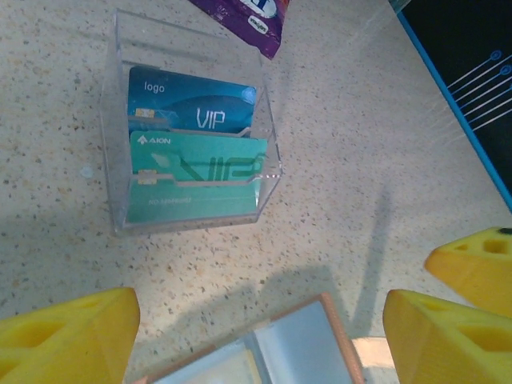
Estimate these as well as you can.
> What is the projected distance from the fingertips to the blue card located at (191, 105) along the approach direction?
For the fingertips to be even with the blue card located at (191, 105), the arm must advance 13.3 cm.
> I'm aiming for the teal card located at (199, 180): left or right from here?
The teal card located at (199, 180) lies to the gripper's left.
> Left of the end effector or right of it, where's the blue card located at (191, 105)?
In the photo, the blue card located at (191, 105) is found to the left of the gripper.
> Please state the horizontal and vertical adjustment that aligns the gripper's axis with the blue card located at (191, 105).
To center the blue card located at (191, 105) on the tool axis, the gripper moves 4.5 cm left and 3.2 cm up.
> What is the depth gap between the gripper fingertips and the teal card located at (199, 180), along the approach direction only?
The teal card located at (199, 180) lies ahead of the gripper tips, along the gripper axis, by 11.4 cm.
